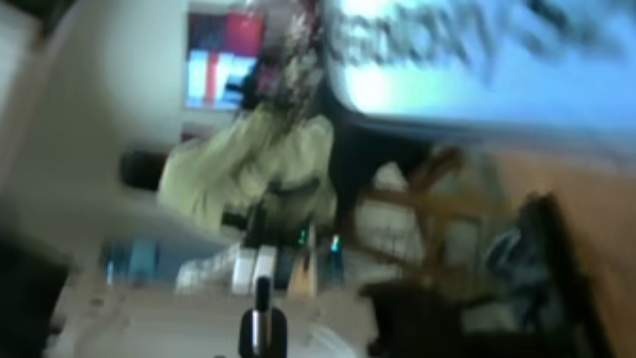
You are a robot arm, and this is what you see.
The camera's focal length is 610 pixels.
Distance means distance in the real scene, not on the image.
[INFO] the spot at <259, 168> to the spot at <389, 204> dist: 2 feet
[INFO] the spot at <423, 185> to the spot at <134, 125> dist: 7 feet
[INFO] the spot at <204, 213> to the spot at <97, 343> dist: 5 feet
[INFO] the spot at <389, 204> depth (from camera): 7 feet
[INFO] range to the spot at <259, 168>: 6 feet
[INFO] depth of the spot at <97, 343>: 1 foot
